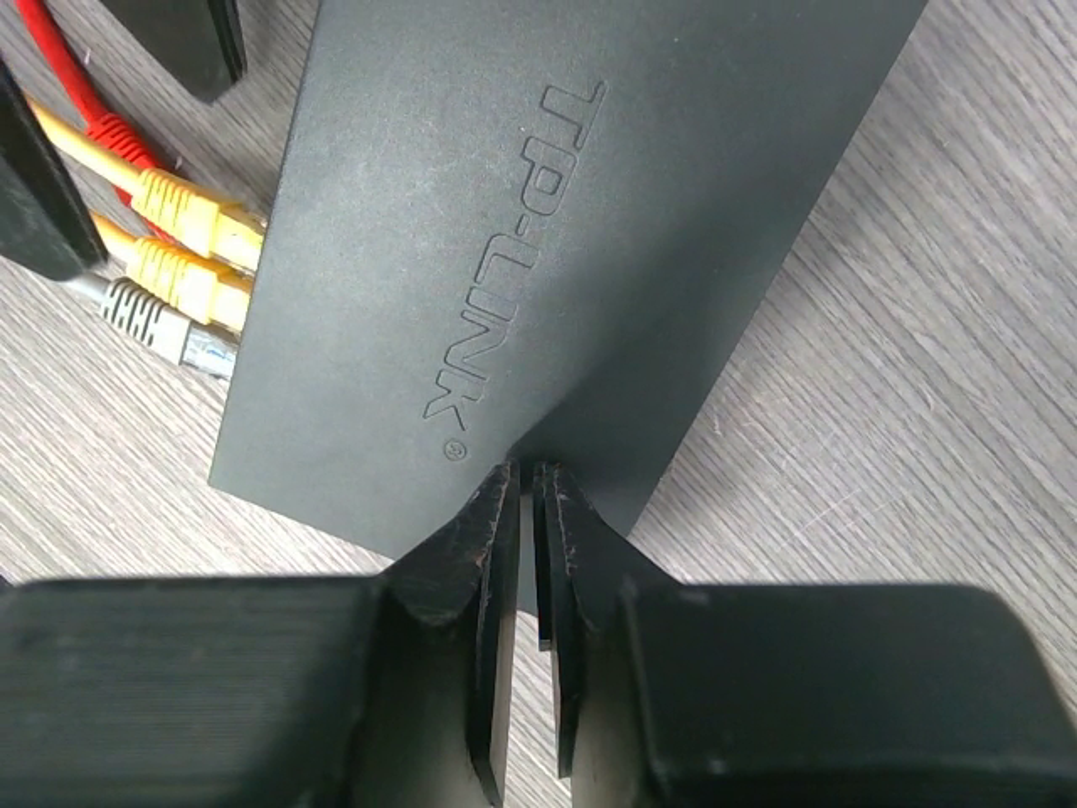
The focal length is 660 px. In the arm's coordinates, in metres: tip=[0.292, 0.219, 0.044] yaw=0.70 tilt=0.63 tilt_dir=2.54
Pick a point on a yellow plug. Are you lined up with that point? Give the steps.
Yellow plug: pixel (196, 285)
Where the gripper would land if it went straight down: (528, 482)
Gap right in the image ~ -0.076 m
Gap up in the image ~ 0.043 m
Image right, in the arm's axes = (cos(yaw), sin(yaw)) = (cos(0.70), sin(0.70)) = (0.765, 0.644)
Image up, in the arm's axes = (-sin(yaw), cos(yaw)) = (-0.644, 0.765)
Move = gap right * image right + gap up * image up = -0.076 * (0.765, 0.644) + 0.043 * (-0.644, 0.765) = (-0.086, -0.016) m
Target = tip + move = (0.292, 0.219) + (-0.086, -0.016) = (0.206, 0.203) m
Distance to move = sqrt((-0.086)**2 + (-0.016)**2) = 0.087 m
Lined up (within 0.02 m)? 0.087 >= 0.02, so no
